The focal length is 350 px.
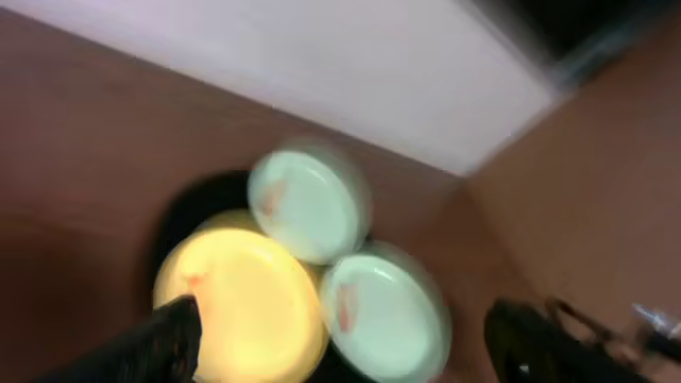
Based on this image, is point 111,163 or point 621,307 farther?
point 621,307

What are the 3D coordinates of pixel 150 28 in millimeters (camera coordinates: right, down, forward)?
(-294, -250, 521)

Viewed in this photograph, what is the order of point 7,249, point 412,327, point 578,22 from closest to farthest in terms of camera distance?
point 7,249 → point 412,327 → point 578,22

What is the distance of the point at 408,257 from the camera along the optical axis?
24.93 inches

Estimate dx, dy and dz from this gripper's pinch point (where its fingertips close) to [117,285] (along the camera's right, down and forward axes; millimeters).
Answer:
(-207, 52, 219)

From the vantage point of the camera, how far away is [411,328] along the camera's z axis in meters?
0.484

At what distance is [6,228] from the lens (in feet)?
0.955

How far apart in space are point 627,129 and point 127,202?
999 millimetres

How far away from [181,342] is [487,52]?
2.692 feet

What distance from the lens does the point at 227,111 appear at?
582 millimetres

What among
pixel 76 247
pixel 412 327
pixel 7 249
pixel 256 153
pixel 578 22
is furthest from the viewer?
pixel 578 22

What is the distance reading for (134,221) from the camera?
363 mm

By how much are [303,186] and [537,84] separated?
70.4 centimetres

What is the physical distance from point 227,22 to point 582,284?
3.092ft

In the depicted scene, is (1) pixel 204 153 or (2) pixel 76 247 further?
(1) pixel 204 153

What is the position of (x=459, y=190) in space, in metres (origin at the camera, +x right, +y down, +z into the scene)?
(0.339, -0.003, 1.015)

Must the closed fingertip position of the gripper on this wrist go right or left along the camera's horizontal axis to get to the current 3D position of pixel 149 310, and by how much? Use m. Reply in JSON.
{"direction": "left", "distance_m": 0.179}

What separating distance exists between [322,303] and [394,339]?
0.113m

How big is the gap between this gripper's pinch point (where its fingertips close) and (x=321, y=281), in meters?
0.375

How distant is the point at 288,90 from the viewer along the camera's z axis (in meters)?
0.681

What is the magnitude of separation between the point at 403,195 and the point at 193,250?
513 mm

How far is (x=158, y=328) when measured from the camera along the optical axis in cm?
7.6

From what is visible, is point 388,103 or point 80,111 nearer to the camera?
point 80,111

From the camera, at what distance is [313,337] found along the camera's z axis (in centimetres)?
40.1

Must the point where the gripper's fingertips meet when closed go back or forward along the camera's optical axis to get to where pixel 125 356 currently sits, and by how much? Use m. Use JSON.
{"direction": "back", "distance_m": 0.030}

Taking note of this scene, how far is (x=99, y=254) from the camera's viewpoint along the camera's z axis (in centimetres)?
32.1

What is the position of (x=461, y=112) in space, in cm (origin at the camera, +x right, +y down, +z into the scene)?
(29.7, -20.2, 87.2)
